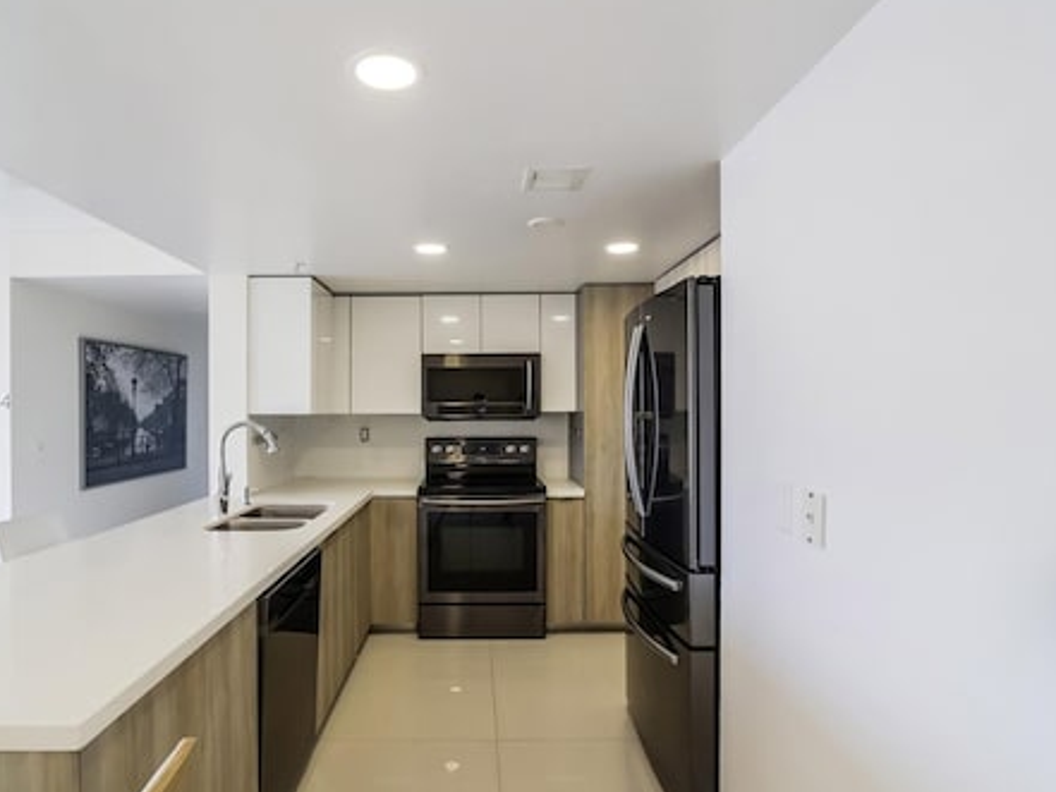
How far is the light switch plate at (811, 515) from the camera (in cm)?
132.5
